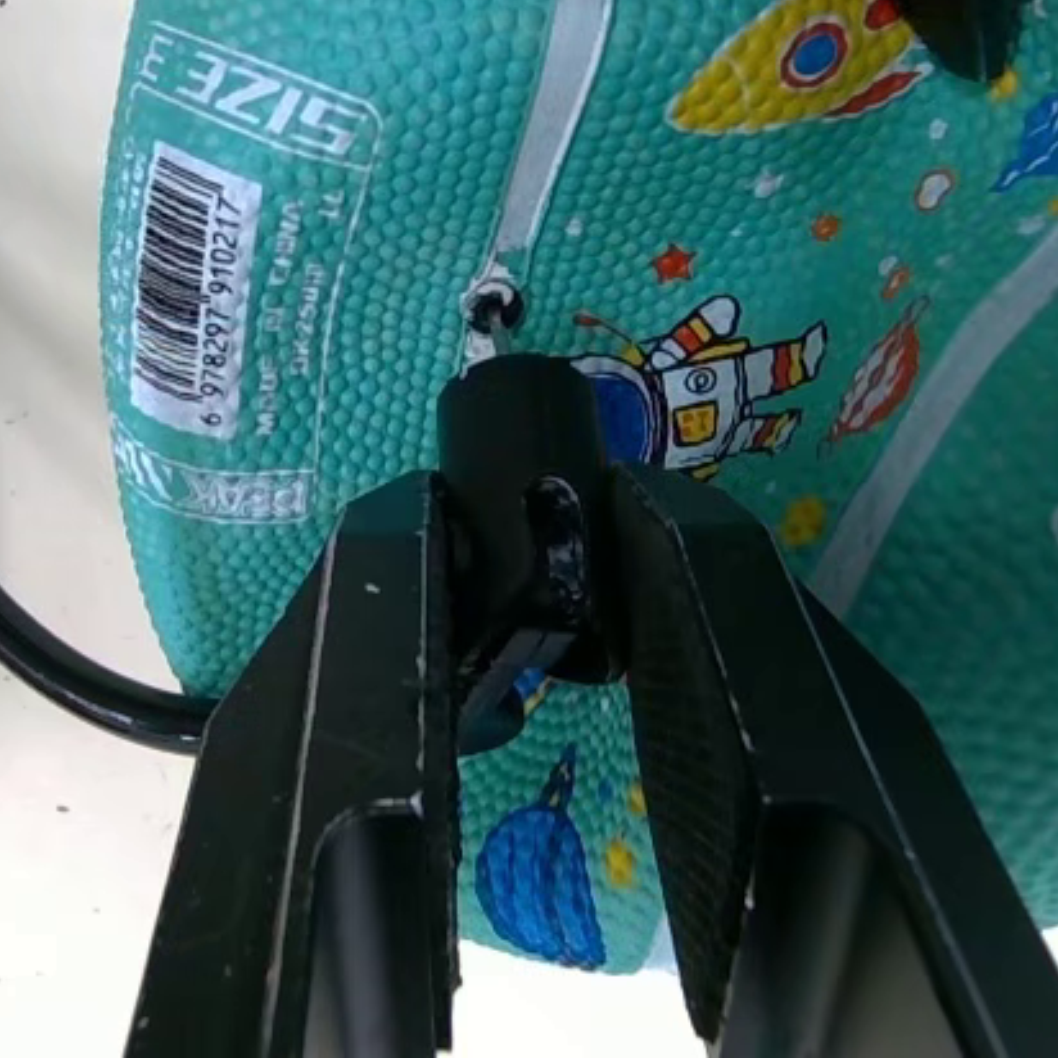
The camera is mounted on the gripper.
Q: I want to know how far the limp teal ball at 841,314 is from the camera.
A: About 11.4cm
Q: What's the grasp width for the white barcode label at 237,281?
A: About 1.2cm
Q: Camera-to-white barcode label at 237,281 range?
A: About 10.9cm
